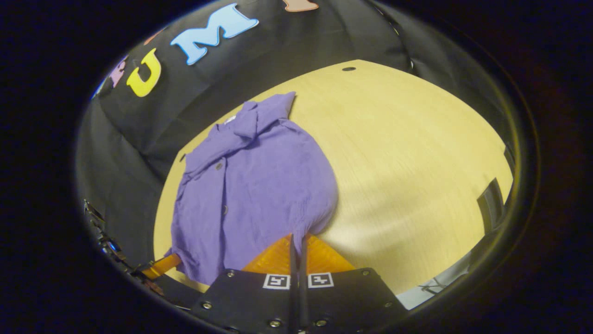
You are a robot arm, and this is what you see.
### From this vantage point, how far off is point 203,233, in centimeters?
21.7 centimeters

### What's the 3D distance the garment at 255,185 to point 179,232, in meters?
0.258 meters

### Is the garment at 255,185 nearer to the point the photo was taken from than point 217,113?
yes

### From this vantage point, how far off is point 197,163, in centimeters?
34.7 centimeters

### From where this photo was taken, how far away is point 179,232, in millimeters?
245 millimeters

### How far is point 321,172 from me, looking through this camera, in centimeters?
19.5 centimeters

